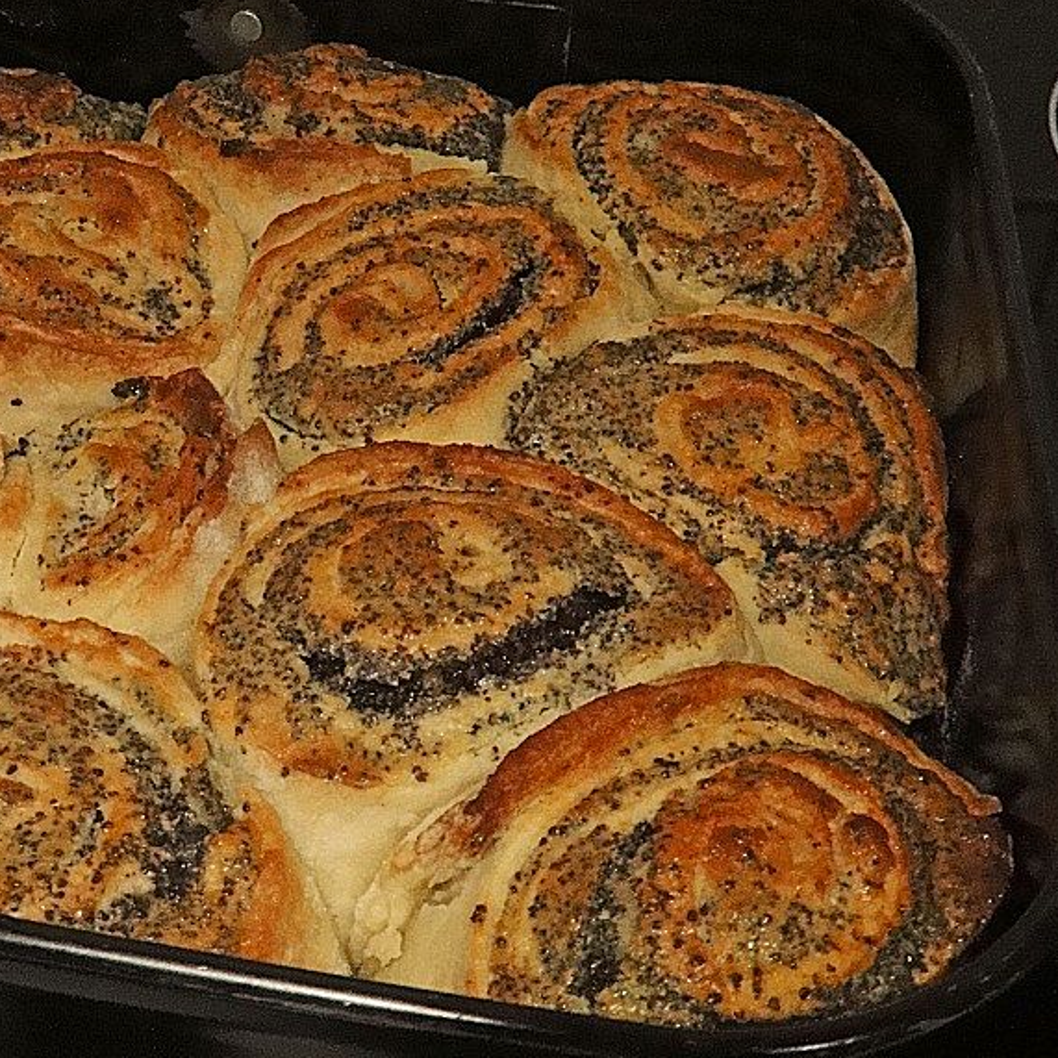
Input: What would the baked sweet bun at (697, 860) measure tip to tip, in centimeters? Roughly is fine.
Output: 10cm
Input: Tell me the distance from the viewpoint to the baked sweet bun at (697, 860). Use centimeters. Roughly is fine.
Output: 44cm
